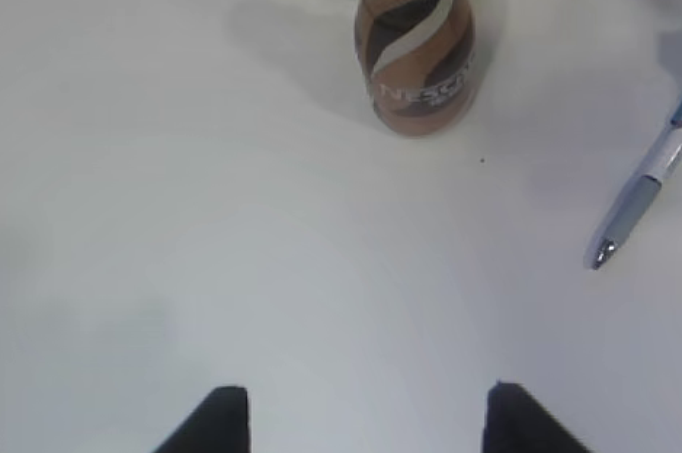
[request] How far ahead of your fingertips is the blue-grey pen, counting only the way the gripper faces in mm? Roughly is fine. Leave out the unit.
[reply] 266
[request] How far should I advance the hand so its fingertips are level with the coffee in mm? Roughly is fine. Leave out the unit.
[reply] 220
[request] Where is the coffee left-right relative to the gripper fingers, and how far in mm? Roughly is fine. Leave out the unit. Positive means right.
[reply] 24
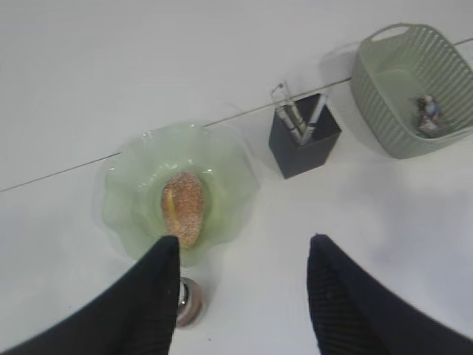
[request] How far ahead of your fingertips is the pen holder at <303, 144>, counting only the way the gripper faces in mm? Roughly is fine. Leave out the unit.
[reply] 423
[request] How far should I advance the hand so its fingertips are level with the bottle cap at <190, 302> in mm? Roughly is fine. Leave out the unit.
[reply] 212
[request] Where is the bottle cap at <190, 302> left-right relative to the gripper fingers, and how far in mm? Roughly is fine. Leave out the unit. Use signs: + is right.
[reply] -54
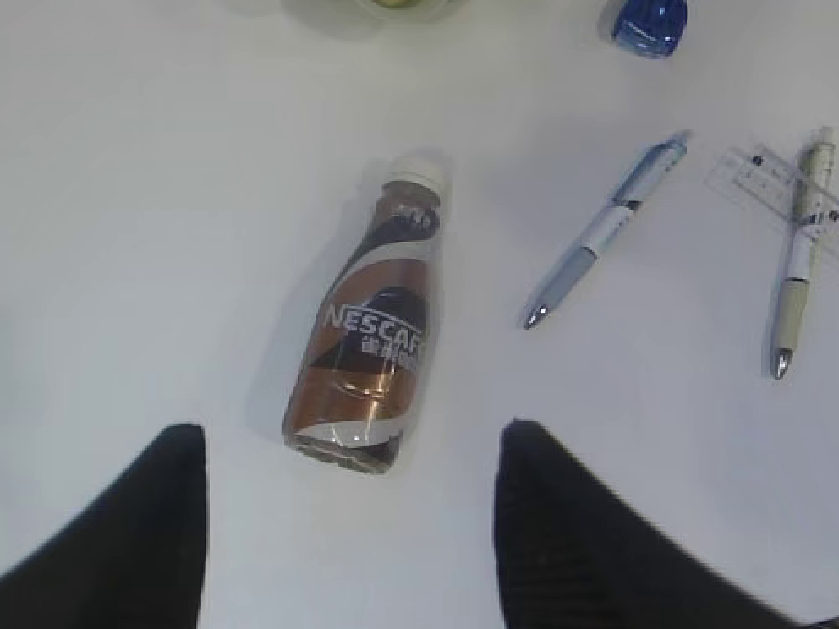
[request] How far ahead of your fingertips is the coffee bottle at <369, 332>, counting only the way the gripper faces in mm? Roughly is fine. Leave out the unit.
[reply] 256
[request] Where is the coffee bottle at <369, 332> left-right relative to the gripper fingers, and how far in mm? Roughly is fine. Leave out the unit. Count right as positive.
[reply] 12
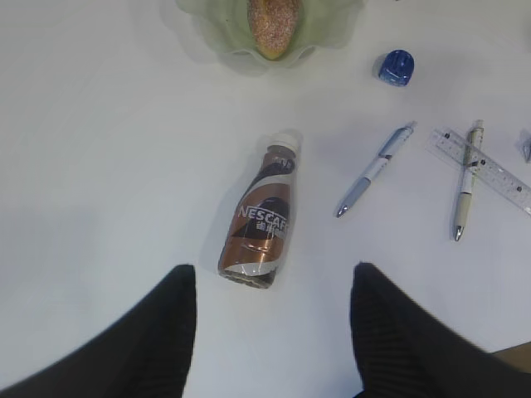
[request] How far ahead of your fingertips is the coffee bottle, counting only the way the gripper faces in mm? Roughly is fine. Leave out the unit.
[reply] 256
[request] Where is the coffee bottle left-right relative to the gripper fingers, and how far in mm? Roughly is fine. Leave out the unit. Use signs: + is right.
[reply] -9
